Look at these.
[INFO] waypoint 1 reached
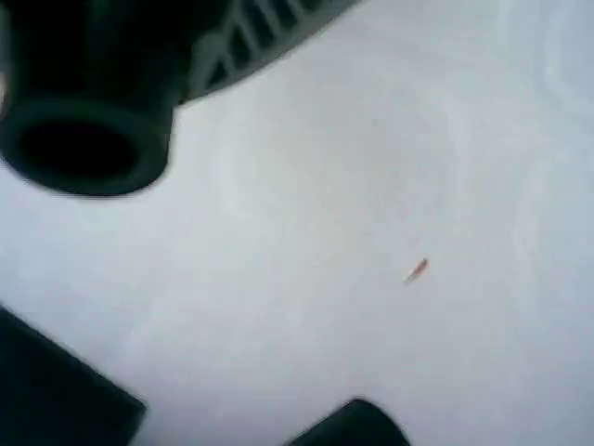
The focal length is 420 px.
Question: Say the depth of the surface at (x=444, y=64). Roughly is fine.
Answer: approximately 164 millimeters

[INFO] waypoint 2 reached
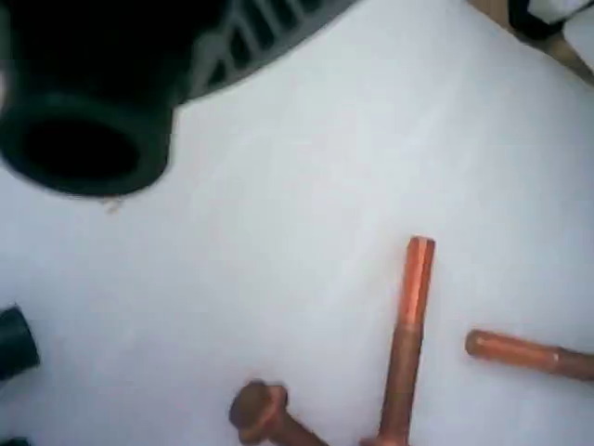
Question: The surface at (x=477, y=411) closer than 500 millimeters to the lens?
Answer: yes

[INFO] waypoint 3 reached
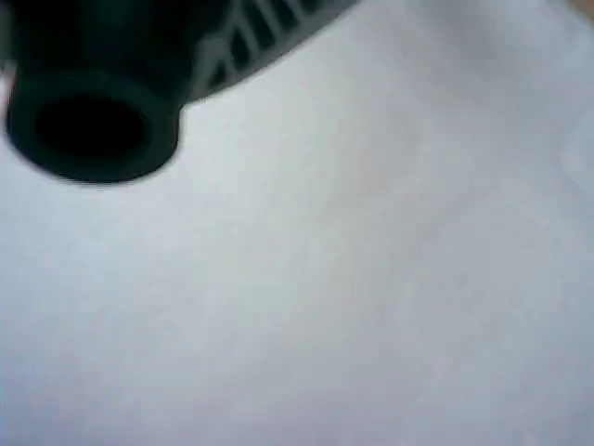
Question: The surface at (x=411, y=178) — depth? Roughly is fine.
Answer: approximately 202 millimeters

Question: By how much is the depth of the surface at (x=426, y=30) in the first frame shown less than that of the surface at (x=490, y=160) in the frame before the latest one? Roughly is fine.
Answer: 118 millimeters

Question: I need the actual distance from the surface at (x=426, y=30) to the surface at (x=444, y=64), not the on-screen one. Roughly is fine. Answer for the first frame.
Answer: approximately 15 millimeters

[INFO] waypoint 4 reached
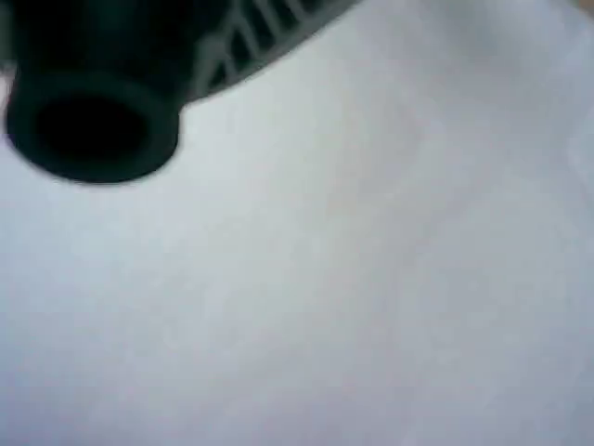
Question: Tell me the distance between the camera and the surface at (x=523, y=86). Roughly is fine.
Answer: approximately 181 millimeters

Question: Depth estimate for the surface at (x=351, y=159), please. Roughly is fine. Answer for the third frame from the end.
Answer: approximately 286 millimeters

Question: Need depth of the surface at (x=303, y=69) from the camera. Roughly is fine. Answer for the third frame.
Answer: approximately 182 millimeters

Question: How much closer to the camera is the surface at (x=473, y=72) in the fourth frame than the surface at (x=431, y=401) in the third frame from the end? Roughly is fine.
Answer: 92 millimeters

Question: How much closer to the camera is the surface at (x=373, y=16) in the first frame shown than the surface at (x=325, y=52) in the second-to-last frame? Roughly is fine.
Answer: 24 millimeters

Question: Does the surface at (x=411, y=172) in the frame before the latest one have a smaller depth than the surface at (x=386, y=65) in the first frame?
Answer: no

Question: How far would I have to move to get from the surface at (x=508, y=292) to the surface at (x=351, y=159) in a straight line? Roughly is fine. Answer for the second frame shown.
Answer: approximately 134 millimeters

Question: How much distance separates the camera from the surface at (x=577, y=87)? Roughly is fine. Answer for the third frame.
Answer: approximately 184 millimeters

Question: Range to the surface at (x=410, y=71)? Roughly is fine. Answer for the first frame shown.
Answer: approximately 165 millimeters

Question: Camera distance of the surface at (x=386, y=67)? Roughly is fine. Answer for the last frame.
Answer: approximately 178 millimeters

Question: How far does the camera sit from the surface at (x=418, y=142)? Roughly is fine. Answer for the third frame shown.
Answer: approximately 195 millimeters

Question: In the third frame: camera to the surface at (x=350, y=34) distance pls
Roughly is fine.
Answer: approximately 176 millimeters

